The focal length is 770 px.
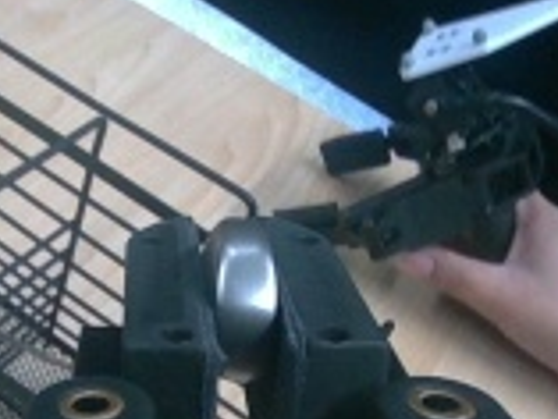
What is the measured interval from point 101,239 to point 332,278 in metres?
0.325

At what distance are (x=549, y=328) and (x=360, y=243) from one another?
0.105 m

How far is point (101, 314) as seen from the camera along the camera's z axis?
1.202ft

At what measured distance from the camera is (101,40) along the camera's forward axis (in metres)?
0.533

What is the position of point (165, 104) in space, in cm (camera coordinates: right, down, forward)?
(-7.6, -6.8, 50.4)

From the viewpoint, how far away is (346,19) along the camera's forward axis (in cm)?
141.6

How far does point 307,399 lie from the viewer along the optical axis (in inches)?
3.13

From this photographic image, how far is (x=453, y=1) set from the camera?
1.312 metres

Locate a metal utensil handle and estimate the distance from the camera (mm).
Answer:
(243, 292), 90 mm

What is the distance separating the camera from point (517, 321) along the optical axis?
41.8 cm

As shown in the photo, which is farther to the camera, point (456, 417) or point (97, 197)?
point (97, 197)

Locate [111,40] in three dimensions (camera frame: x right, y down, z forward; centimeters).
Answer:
(-11.8, -11.8, 53.8)

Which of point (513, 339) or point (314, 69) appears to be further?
point (314, 69)

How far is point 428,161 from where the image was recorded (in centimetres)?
42.6

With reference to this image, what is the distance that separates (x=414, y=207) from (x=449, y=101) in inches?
2.09

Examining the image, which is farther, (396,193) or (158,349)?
(396,193)

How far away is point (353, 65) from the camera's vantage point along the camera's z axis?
145.8cm

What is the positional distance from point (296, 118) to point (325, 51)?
957 millimetres
